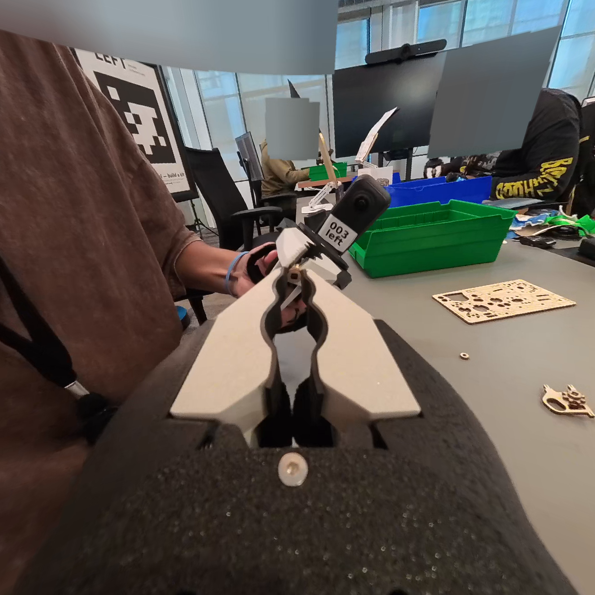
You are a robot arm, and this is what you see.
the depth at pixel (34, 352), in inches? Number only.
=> 6.7
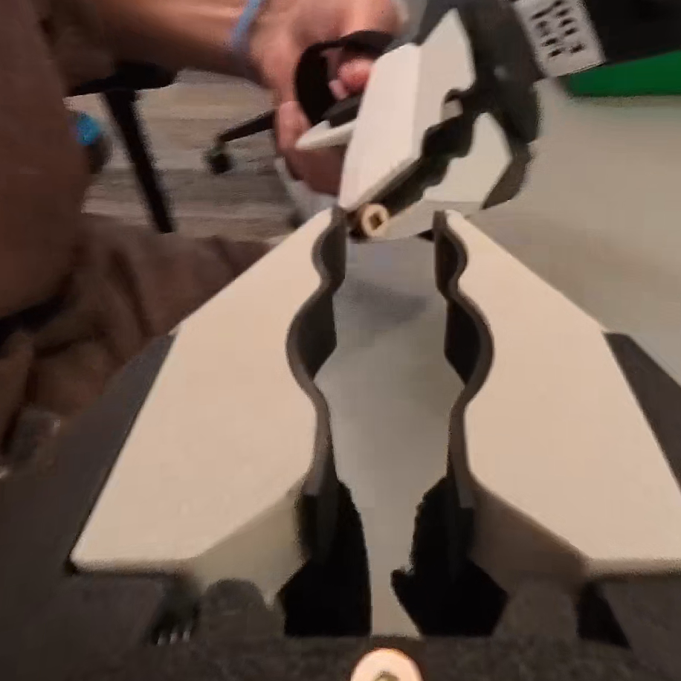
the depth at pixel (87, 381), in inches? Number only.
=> 12.7
